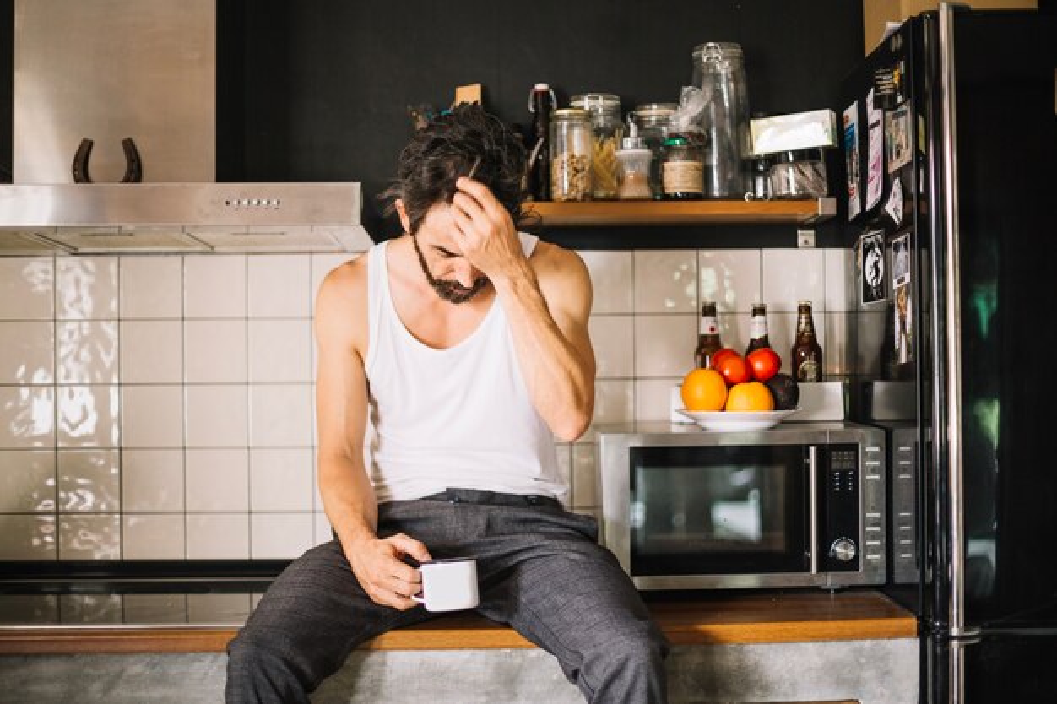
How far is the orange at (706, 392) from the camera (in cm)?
189.8
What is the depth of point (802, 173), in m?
2.10
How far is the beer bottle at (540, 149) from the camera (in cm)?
212.1
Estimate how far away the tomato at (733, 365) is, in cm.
194.7
